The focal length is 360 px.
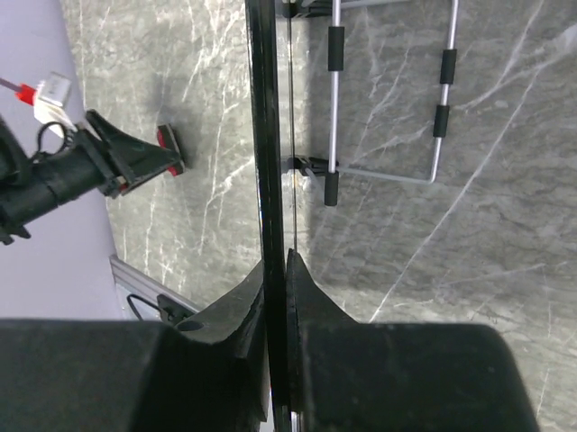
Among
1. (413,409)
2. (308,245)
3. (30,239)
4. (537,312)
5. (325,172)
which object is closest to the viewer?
(413,409)

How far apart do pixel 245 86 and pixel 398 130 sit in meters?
0.193

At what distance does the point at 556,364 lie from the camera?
0.999ft

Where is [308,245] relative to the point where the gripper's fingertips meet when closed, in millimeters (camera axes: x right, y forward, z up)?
(22, 286, -20)

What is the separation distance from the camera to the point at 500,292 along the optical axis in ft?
1.027

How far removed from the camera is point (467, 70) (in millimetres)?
274

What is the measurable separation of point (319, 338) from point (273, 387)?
0.094 meters

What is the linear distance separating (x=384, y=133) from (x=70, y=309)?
0.799m

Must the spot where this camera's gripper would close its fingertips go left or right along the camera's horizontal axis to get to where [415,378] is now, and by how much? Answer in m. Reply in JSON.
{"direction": "right", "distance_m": 0.016}

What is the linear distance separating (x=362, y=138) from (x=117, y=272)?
711 millimetres

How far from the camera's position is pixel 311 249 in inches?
17.11

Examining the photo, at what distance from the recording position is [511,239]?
294 millimetres

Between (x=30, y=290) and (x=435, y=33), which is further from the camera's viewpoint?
(x=30, y=290)

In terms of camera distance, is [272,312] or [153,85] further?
[153,85]

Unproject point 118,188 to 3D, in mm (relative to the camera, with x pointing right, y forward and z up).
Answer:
(-222, 442, 32)

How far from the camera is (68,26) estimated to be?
24.15 inches

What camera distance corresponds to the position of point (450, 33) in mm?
272

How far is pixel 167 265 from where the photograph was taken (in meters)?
0.673

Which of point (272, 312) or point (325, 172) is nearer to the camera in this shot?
point (272, 312)

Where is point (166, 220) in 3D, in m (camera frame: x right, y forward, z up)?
(-0.227, 0.622, -0.010)

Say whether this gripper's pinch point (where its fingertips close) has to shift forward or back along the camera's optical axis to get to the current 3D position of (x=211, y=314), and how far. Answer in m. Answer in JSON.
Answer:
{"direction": "back", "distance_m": 0.068}

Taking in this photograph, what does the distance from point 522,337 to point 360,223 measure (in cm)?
18.1

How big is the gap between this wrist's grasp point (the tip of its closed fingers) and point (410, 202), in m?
0.223

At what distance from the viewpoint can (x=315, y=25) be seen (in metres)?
0.338

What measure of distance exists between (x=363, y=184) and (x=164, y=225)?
40.7 cm

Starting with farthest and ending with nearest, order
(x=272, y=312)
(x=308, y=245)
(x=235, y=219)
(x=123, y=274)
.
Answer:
(x=123, y=274)
(x=235, y=219)
(x=308, y=245)
(x=272, y=312)

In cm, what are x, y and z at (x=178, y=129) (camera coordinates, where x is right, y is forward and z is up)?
(-17.2, 51.9, 12.5)
